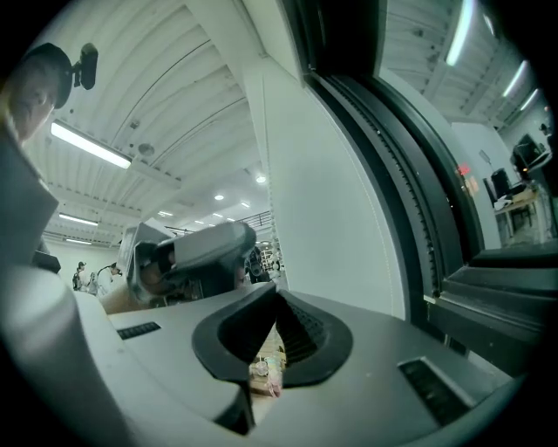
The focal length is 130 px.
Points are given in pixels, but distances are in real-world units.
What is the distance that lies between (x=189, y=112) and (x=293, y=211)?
164.9 centimetres

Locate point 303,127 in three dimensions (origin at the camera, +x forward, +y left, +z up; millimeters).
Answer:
(333, -81, 280)

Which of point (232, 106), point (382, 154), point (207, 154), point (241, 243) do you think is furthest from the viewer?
point (207, 154)

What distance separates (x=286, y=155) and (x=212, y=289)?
0.34m

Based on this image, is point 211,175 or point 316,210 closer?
point 316,210

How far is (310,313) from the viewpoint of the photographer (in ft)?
0.22

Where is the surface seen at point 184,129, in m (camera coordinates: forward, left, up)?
(1.167, 1.079, 1.088)

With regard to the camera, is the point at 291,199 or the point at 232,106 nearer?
the point at 291,199

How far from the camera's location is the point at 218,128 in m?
1.33

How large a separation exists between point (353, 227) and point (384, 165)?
15.1 centimetres

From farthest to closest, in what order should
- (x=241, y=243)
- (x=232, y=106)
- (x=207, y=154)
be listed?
(x=207, y=154) > (x=232, y=106) > (x=241, y=243)

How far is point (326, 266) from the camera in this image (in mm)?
257

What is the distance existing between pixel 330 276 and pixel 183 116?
1.85 meters

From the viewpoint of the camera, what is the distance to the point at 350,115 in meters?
0.26

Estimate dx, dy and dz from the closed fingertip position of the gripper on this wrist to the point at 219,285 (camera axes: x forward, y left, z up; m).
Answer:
(0.027, 0.057, -0.018)

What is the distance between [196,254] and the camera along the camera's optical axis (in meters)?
0.11

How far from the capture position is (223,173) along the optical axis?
181.9cm

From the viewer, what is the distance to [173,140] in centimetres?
124.8

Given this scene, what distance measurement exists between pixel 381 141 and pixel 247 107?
1569mm

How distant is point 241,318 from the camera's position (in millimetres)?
66

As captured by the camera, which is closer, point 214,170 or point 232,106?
point 232,106

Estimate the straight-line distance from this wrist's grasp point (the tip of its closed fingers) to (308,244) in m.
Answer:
0.19

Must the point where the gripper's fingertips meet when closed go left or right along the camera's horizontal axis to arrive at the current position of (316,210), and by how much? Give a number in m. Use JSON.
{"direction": "right", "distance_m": 0.097}

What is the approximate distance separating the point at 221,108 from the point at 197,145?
61.5cm

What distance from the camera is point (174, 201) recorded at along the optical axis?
2168 mm

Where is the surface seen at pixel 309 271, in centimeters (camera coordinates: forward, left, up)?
(26.5, -7.0, -10.6)

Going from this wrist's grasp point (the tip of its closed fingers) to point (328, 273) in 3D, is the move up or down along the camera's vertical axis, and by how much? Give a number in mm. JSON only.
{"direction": "down", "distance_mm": 54}
